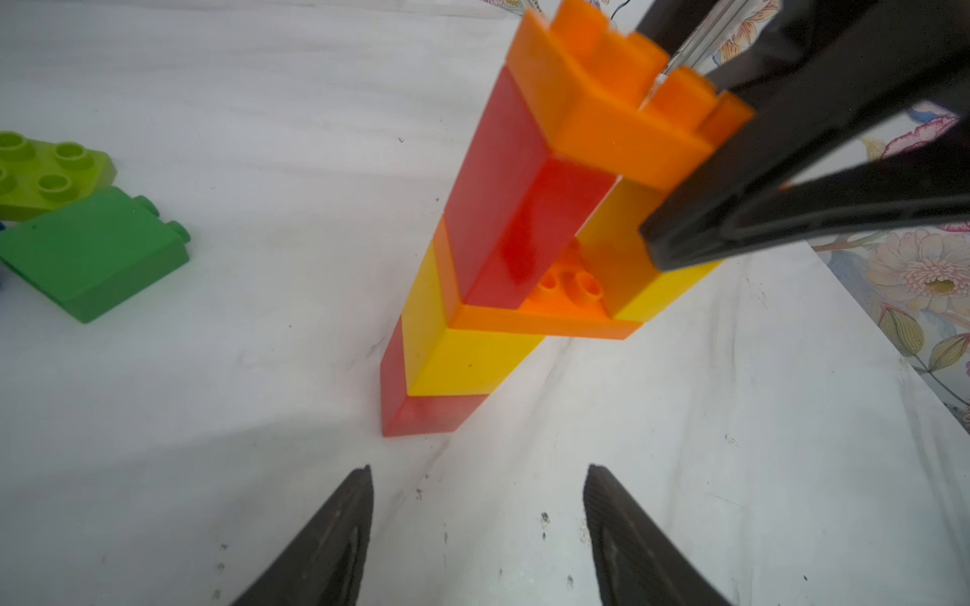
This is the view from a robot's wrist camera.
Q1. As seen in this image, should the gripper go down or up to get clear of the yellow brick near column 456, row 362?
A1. down

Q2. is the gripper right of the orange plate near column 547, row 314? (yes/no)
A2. no

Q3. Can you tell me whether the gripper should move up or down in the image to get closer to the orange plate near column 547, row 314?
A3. up

